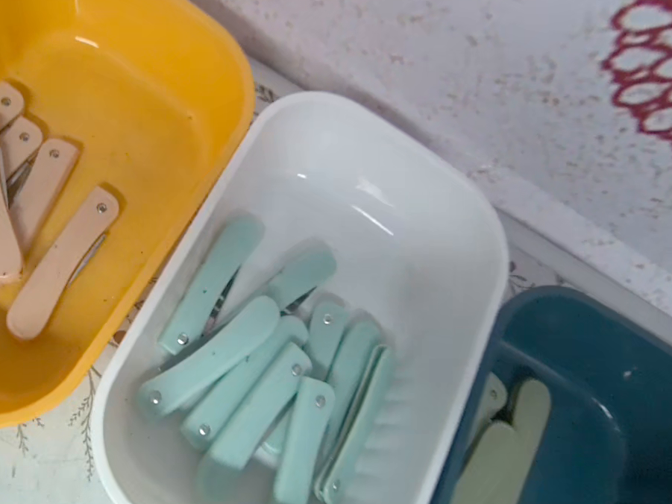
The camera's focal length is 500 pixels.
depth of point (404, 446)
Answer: 29.1 cm.
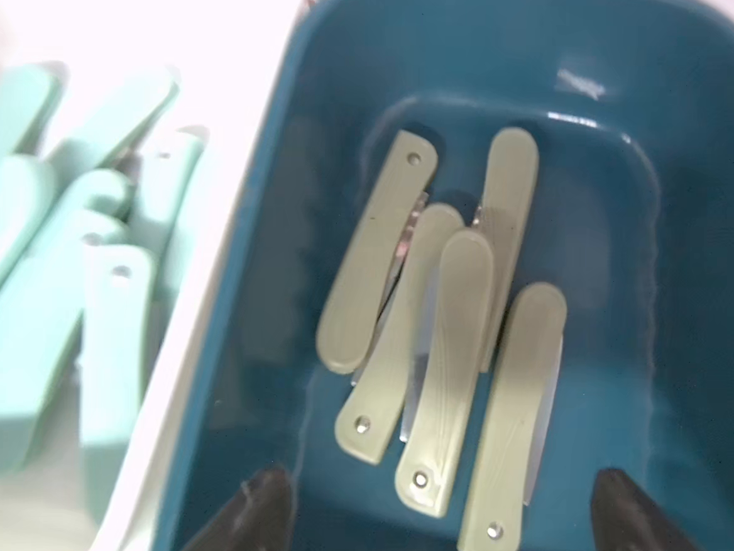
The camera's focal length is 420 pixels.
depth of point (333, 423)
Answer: 17.8 cm.
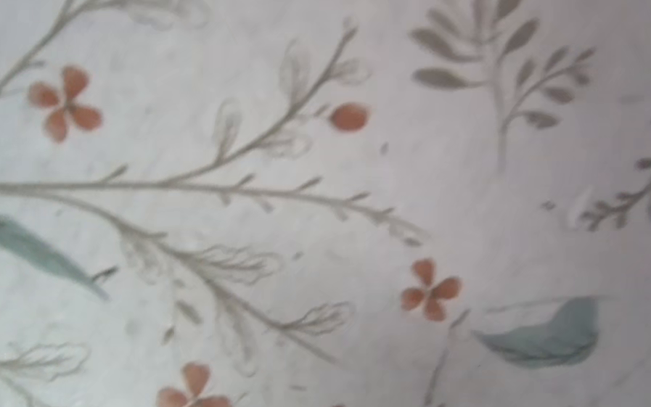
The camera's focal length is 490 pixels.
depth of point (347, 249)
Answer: 10.6 cm.
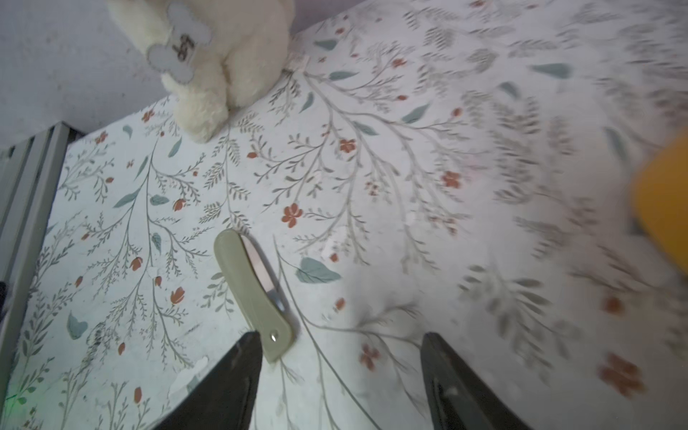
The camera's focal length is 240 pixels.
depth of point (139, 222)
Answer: 22.9 cm.
